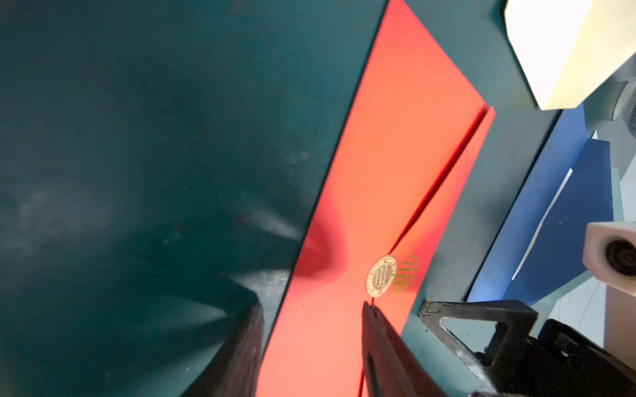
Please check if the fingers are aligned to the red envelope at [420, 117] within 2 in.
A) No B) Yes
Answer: A
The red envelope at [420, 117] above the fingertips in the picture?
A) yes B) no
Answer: A
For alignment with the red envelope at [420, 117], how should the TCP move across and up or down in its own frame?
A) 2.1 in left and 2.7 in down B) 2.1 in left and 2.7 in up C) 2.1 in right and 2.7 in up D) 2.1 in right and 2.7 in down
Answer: C
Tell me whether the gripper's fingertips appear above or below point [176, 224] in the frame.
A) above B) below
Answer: B
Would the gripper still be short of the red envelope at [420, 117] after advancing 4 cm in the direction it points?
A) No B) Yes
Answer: B
